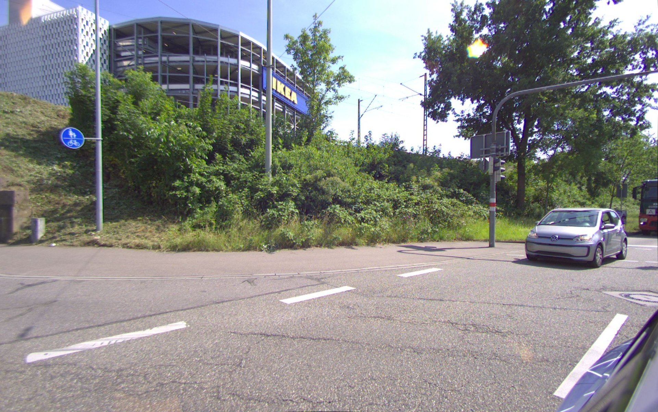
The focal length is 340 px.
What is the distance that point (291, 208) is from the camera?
11140 mm

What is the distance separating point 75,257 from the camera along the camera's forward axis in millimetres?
8721

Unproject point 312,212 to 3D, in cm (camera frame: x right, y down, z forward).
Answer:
(-44, 37, 1234)

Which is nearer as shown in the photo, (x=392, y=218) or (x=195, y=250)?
(x=195, y=250)

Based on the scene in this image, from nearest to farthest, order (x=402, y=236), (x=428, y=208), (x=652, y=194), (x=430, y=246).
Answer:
(x=430, y=246)
(x=402, y=236)
(x=428, y=208)
(x=652, y=194)

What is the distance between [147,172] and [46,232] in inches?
146

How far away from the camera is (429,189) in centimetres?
1706

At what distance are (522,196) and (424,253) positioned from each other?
22695mm

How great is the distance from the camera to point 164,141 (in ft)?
43.0

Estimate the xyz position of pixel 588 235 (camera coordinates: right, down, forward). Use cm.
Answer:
(661, 81, 850)

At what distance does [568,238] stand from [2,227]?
1673 centimetres

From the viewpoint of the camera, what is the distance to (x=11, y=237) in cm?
1088

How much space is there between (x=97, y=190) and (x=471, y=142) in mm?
14571

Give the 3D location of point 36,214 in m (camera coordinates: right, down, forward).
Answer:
(-9.69, 0.40, 11.45)

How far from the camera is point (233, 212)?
11.3m

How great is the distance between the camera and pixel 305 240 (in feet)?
35.8

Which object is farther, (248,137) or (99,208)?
(248,137)

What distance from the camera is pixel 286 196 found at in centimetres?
1210

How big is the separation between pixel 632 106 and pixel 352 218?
987 inches

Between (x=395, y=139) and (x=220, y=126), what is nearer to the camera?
(x=220, y=126)

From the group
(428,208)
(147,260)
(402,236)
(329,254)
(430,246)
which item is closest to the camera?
(147,260)

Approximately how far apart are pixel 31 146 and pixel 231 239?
999 cm

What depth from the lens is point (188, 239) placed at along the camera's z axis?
986cm
